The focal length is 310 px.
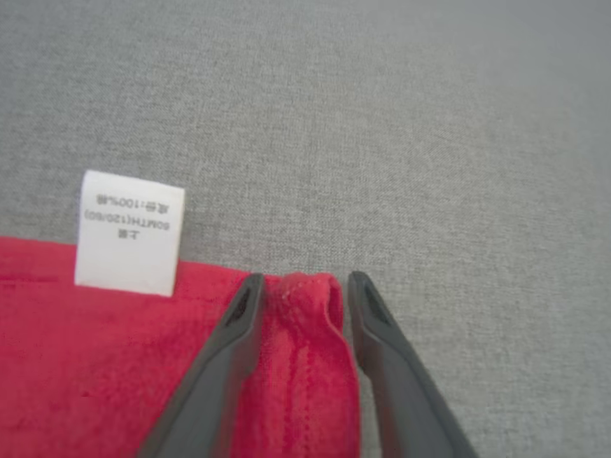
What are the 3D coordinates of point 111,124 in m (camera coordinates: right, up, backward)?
(-0.071, 0.038, -0.116)

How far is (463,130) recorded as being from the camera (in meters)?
0.152

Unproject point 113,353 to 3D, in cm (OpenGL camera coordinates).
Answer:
(-5.3, -3.4, -8.3)

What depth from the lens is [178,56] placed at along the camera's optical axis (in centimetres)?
14.2

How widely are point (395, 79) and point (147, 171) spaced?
0.125 metres

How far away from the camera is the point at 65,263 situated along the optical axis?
0.089m

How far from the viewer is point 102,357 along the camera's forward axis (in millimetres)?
82

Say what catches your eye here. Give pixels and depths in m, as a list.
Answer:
- care label (130, 231): 0.080 m

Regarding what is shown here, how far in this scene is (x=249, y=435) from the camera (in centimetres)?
8.0

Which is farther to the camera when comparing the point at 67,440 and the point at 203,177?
the point at 203,177

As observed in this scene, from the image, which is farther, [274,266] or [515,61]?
[515,61]

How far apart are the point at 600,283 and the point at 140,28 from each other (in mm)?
231

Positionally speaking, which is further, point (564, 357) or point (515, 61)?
point (515, 61)

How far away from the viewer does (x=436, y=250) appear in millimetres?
116

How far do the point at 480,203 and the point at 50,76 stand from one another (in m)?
0.179

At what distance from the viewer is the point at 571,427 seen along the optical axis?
3.83 inches

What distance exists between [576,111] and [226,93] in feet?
0.654

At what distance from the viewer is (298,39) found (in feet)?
0.544
